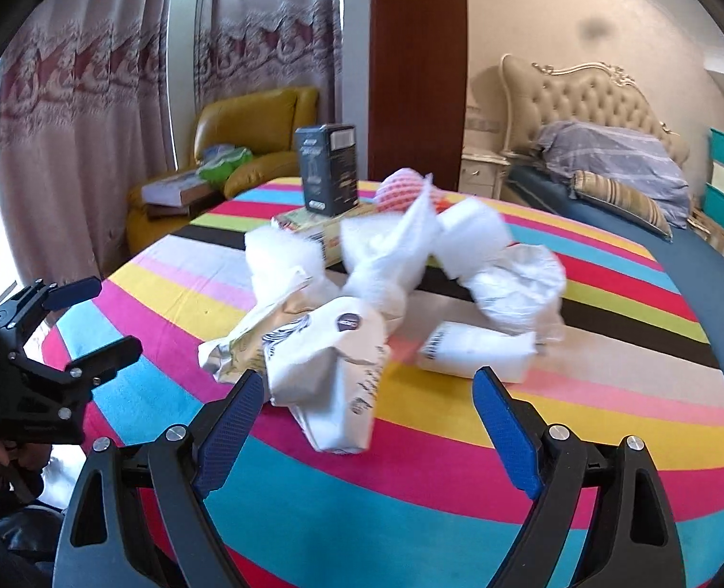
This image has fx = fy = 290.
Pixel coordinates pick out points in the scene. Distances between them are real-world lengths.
### How far do you reckon the spot at pixel 351,278 is from the spot at pixel 457,532?
~162 millimetres

### what is distance of the spot at pixel 295,346 to the camera
~135 millimetres

### Depth estimate for the dark box @ 328,175, please.
~238 millimetres

### How far back from the lens is the spot at pixel 351,278?
~193 millimetres

### Roughly how far is the spot at pixel 472,64 from the dark box @ 328,175 in the actual scene?
~1920 millimetres

### Range to the spot at pixel 240,275?
~284 millimetres

